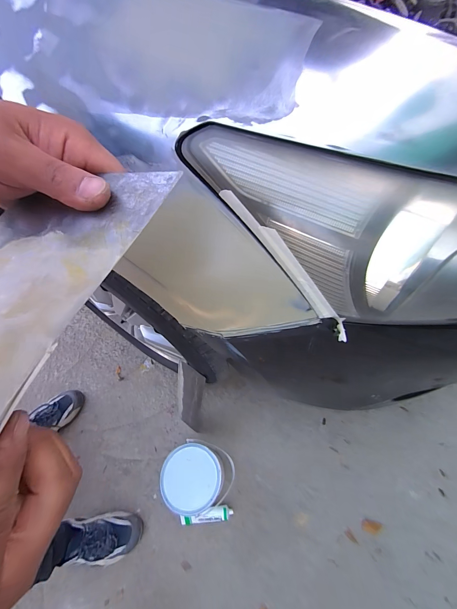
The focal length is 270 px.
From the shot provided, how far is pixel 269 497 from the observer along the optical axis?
768mm

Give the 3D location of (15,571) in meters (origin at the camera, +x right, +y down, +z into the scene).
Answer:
(-0.109, 0.137, 0.137)

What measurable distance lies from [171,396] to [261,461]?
1.187 feet

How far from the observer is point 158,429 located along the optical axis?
89.0cm

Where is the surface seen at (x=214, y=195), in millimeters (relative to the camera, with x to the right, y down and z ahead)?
(-15, -115, 284)

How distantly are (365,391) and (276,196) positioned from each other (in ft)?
1.440

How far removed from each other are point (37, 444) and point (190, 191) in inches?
9.92

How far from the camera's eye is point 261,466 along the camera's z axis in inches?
32.07

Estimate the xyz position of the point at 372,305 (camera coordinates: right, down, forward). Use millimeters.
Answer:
(170, 1, 316)

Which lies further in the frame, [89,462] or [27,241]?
[89,462]

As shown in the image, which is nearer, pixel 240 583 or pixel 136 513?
pixel 240 583

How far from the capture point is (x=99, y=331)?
1.070 m

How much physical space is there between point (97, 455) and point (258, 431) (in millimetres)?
517

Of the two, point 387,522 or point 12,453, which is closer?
point 12,453

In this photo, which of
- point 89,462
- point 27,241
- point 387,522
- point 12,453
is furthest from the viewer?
point 89,462

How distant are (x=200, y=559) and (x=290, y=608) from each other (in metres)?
0.251

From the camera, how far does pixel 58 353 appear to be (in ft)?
3.333

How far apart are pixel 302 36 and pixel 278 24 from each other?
2.5 centimetres

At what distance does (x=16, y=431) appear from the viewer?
13.3 centimetres

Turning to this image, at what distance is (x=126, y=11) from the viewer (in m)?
0.267

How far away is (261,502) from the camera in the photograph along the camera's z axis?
0.762 metres

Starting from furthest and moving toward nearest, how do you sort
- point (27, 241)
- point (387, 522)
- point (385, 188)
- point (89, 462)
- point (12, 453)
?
point (89, 462) → point (387, 522) → point (385, 188) → point (27, 241) → point (12, 453)

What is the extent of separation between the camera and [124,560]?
0.716m
